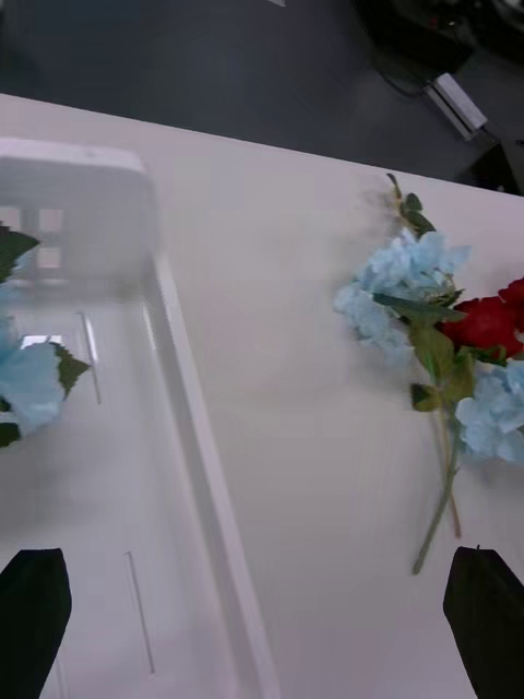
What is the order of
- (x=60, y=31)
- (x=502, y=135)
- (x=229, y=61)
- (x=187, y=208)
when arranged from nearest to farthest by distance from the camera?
(x=187, y=208), (x=60, y=31), (x=229, y=61), (x=502, y=135)

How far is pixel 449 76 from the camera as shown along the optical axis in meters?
2.486

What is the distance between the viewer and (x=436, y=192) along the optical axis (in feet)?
2.130

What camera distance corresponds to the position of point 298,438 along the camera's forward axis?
38.6 centimetres

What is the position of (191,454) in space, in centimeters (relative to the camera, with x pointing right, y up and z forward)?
(-5.0, -7.8, 31.7)

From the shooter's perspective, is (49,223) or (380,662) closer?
(49,223)

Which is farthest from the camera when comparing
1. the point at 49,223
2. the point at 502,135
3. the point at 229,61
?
the point at 502,135

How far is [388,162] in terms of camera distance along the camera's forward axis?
2.048 m

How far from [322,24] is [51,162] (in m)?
2.578

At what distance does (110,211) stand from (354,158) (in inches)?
74.34

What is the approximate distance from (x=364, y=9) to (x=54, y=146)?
2.924 m

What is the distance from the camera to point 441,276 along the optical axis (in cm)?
44.3

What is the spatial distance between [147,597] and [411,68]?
302.2 centimetres

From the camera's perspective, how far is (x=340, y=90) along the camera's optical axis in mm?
2068

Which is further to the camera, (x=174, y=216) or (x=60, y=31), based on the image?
(x=60, y=31)

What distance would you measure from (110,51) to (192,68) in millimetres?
311

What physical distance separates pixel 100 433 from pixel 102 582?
9.8 centimetres

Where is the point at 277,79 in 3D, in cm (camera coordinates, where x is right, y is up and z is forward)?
(8.0, 119.3, 187.0)

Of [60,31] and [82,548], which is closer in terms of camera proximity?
[82,548]

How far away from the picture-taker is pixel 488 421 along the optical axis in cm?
44.0

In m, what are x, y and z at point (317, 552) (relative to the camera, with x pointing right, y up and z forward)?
(0.048, -0.168, 0.354)

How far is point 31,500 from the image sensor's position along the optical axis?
27.5 centimetres

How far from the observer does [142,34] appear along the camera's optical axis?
62.76 inches
